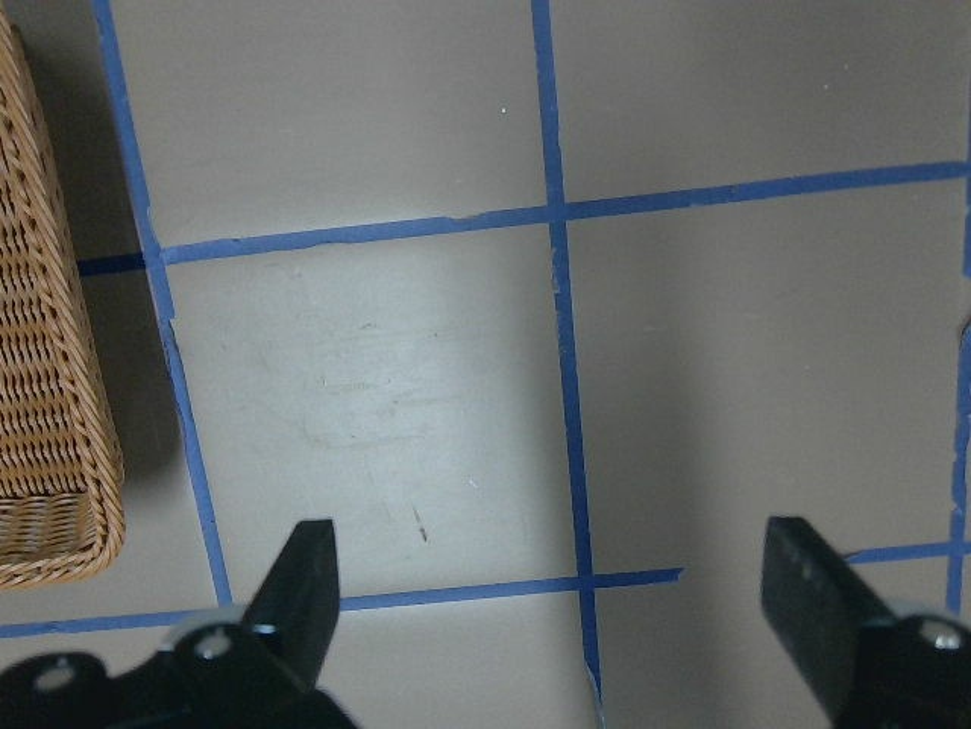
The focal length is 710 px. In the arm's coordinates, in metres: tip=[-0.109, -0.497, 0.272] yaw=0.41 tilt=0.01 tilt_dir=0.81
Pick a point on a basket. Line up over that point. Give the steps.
Basket: pixel (62, 523)
Where the gripper would land: (525, 334)
Gap right in the image ≈ -0.274 m
Gap up in the image ≈ -0.100 m
Image right, in the arm's axes = (cos(yaw), sin(yaw)) = (cos(0.41), sin(0.41)) = (0.917, 0.399)
Image up, in the arm's axes = (-sin(yaw), cos(yaw)) = (-0.399, 0.917)
Move = gap right * image right + gap up * image up = -0.274 * (0.917, 0.399) + (-0.100) * (-0.399, 0.917) = (-0.211, -0.201) m
New position = tip + move = (-0.109, -0.497) + (-0.211, -0.201) = (-0.320, -0.698) m
Distance to move = sqrt((-0.211)^2 + (-0.201)^2) = 0.291 m
Already lined up (within 0.02 m)? 0.291 >= 0.02, so no
